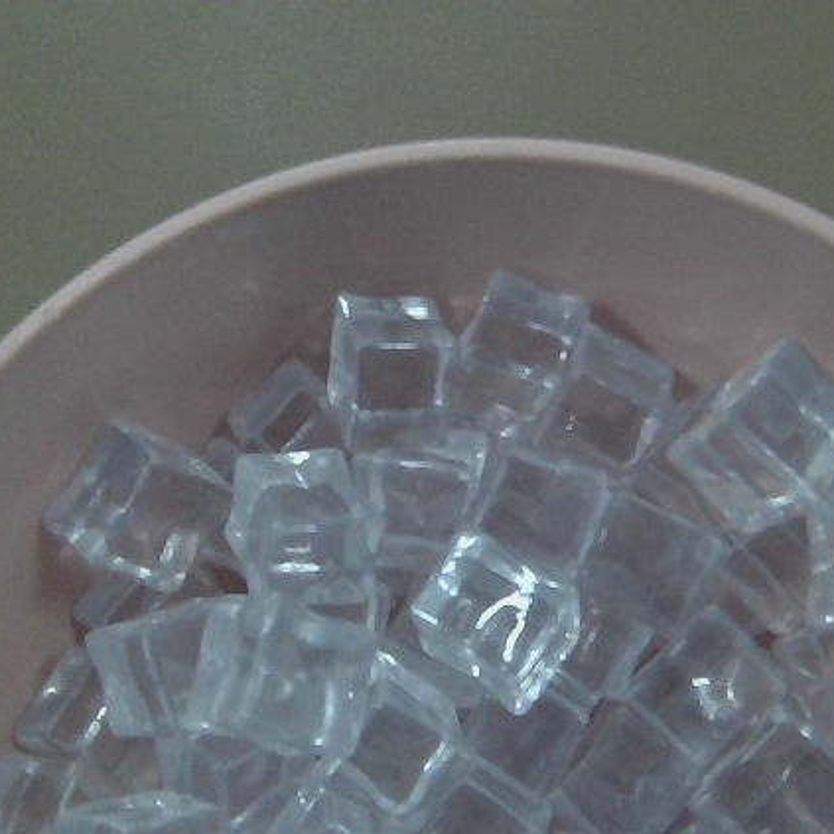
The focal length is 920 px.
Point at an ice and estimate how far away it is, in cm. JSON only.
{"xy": [139, 507], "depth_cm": 16.5}
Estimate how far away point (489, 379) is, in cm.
17.1
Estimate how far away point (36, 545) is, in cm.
16.8
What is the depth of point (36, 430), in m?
0.15
